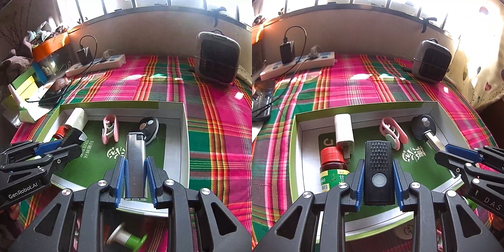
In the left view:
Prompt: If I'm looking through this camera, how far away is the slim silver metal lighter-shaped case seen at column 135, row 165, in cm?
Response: That's 11.5 cm.

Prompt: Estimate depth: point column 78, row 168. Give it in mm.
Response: About 163 mm from the camera.

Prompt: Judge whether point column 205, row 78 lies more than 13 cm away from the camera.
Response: yes

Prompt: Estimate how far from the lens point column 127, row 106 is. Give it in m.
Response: Roughly 0.187 m from the viewpoint.

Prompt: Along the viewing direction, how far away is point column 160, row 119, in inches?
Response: 7.2 in or so.

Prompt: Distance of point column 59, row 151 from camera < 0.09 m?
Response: no

